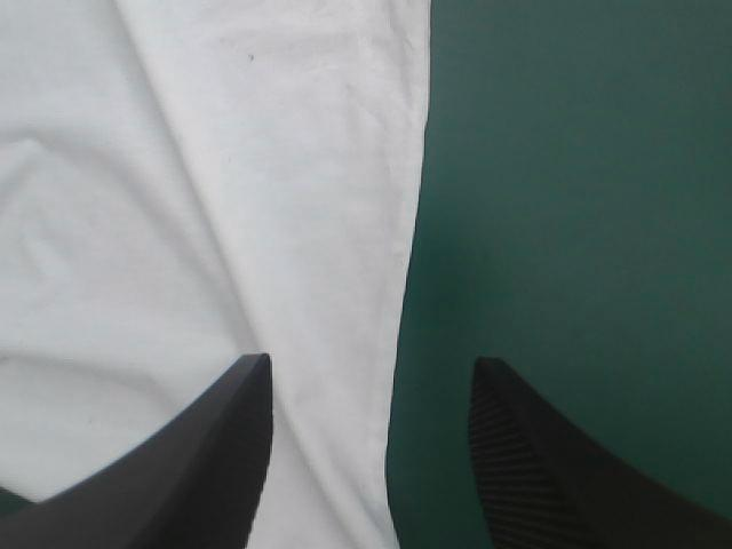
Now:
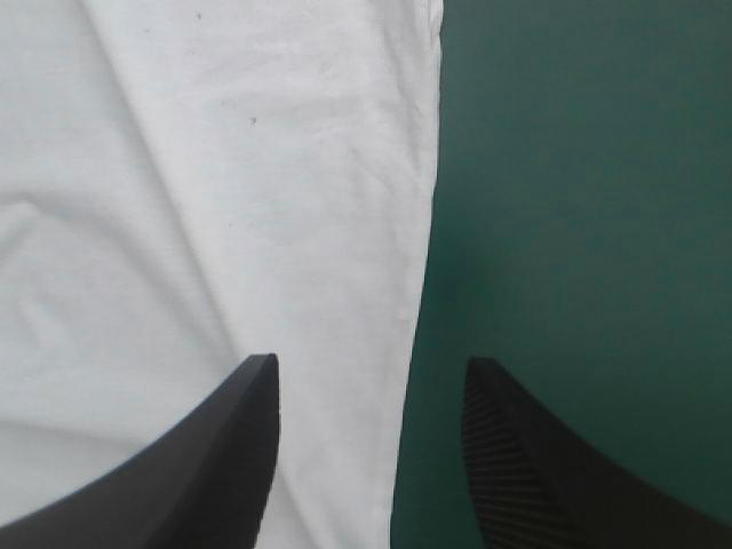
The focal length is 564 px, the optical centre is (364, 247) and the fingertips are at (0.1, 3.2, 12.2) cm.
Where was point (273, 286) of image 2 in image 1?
[272, 221]
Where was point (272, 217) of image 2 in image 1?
[270, 153]
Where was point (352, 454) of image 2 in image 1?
[348, 387]
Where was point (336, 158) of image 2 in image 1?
[331, 94]
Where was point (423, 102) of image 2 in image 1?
[415, 36]
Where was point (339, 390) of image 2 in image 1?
[335, 325]
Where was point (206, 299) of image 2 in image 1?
[206, 232]
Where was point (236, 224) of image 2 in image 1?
[235, 160]
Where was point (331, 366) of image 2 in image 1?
[327, 301]
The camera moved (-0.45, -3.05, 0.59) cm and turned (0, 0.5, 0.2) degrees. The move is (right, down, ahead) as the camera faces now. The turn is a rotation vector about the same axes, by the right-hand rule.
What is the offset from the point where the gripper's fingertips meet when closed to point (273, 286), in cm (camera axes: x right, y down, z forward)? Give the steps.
Same point in image 1: (272, 221)
Lens distortion: small
Corrected for the turn = (272, 221) rotated by (0, -0.5, -0.2) degrees = (267, 221)
Parallax in y = 221 - 286 = -65 px
Pixels from centre = 221 - 247 = -26 px
Depth = (focal length · move down - pixels from centre · move ahead) / parallax = (564 · (-3.05) - (-26) · 0.59) / (-65) = (-1720.2 - (-15.34)) / (-65) = -1704.86 / (-65) = 26.2 cm
Right of the camera = (x - centre x) · depth / focal length = (273 - 364) · 26.2 / 564 = -4.2 cm
Down from the camera = (y - centre y) · depth / focal length = (286 - 247) · 26.2 / 564 = 1.8 cm
Offset = (right, down, depth) - fingertips = (-4.2, 1.8, 26.2) - (0.1, 3.2, 12.2) = (-4.3, -1.4, 14.0) cm
Between the fingers? no
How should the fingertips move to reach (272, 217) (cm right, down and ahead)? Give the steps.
Same point in image 1: (270, 153)
Lens distortion: small
Corrected for the turn = (270, 153) rotated by (0, -0.5, -0.2) degrees = (265, 153)
Parallax in y = 153 - 217 = -64 px
Pixels from centre = 153 - 247 = -94 px
Depth = (focal length · move down - pixels from centre · move ahead) / parallax = (564 · (-3.05) - (-94) · 0.59) / (-64) = (-1720.2 - (-55.46)) / (-64) = -1664.74 / (-64) = 26.0 cm
Right of the camera = (x - centre x) · depth / focal length = (272 - 364) · 26.0 / 564 = -4.2 cm
Down from the camera = (y - centre y) · depth / focal length = (217 - 247) · 26.0 / 564 = -1.4 cm
Offset = (right, down, depth) - fingertips = (-4.2, -1.4, 26.0) - (0.1, 3.2, 12.2) = (-4.3, -4.6, 13.8) cm
Between the fingers? no
